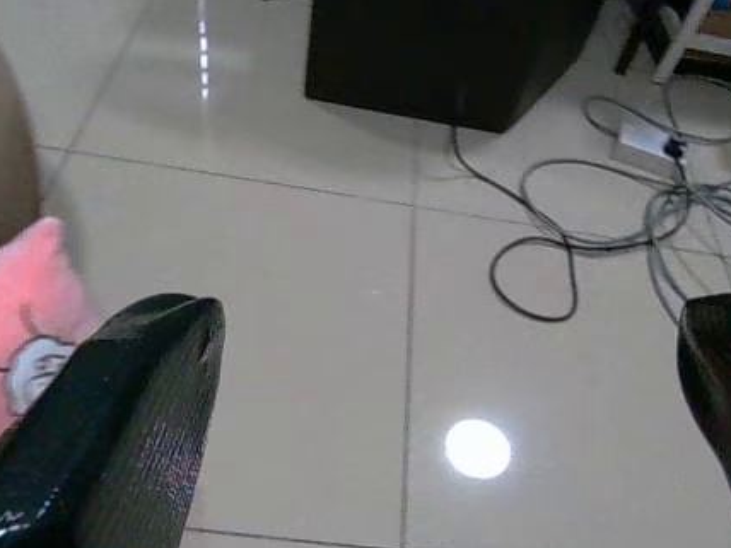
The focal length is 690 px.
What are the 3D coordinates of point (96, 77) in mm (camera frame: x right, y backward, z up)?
(-448, -1176, 328)

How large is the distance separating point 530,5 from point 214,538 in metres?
0.84

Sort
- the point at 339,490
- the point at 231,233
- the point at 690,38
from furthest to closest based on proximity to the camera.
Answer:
the point at 690,38, the point at 231,233, the point at 339,490

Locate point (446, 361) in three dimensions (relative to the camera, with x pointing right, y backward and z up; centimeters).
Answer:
(10.8, -92.9, -11.6)

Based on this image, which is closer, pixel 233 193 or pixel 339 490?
pixel 339 490

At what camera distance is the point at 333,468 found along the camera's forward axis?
2.718 ft

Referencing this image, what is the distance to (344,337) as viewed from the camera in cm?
93.1

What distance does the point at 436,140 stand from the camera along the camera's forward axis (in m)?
1.19

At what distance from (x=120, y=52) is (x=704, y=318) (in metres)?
1.29

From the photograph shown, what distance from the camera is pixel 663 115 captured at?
1.33 meters

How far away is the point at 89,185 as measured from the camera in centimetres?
102.6

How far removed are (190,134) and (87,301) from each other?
2.010 ft

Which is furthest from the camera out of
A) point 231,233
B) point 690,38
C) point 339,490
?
point 690,38

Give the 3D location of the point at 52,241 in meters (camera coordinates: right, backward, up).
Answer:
(-0.232, -0.528, 0.024)

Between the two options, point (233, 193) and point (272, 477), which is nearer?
point (272, 477)

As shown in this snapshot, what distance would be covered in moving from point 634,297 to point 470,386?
31.5 cm

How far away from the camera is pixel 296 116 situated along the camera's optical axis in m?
1.18

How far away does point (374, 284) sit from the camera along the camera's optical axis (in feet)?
3.24

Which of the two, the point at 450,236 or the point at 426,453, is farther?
the point at 450,236

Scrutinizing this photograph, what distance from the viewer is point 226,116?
3.801 ft

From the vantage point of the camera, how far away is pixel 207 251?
38.67 inches

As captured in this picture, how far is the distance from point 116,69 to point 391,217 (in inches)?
21.47

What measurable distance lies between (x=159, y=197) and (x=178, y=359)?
0.99 meters
